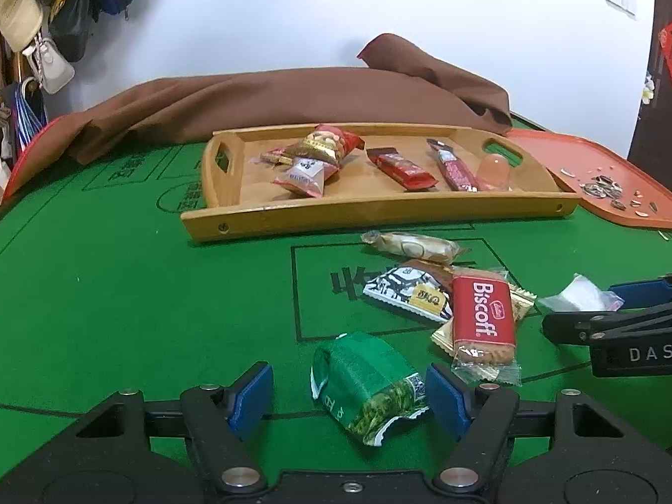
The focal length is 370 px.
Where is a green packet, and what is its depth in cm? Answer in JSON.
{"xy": [360, 379], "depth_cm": 13.8}
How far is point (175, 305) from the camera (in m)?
0.22
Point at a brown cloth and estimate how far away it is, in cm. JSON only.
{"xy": [405, 84], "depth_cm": 60.1}
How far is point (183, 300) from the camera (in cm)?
22.0
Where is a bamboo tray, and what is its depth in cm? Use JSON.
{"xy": [372, 199], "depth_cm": 28.2}
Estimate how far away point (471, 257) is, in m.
0.28
